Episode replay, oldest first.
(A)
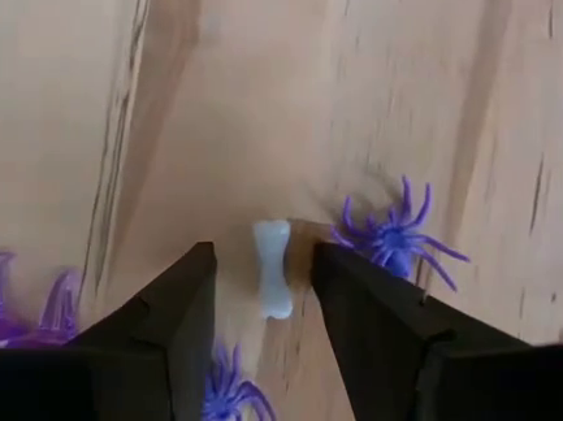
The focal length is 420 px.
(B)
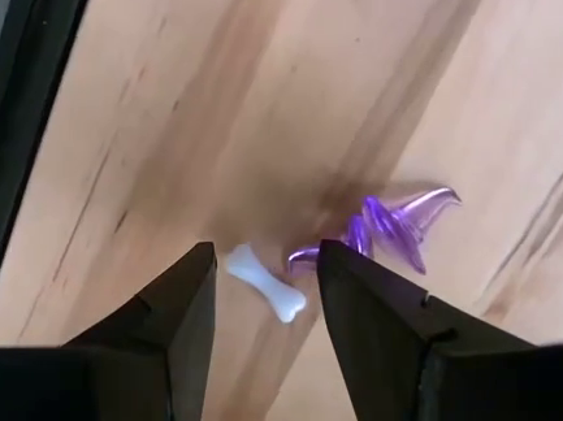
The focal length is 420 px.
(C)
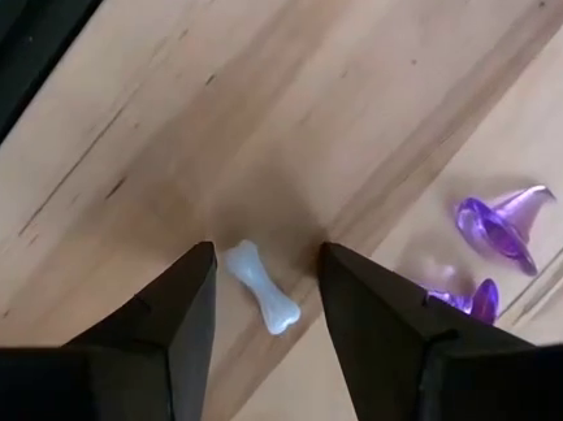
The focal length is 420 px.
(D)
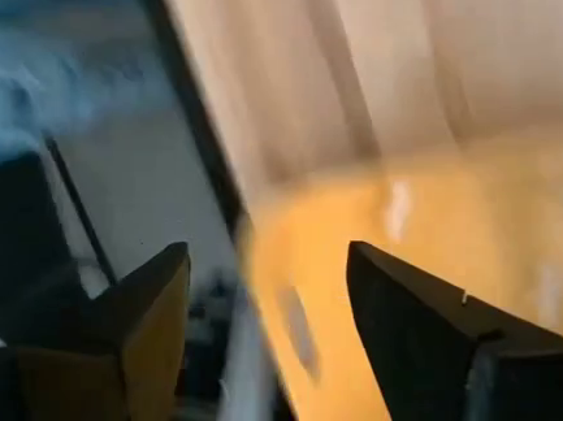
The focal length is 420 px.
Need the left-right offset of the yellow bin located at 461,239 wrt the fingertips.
Roughly 9.8 cm right.
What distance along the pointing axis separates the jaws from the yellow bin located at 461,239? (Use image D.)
Around 8.3 cm to go.
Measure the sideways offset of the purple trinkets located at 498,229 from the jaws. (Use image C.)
5.6 cm right to line up with the purple trinkets located at 498,229.
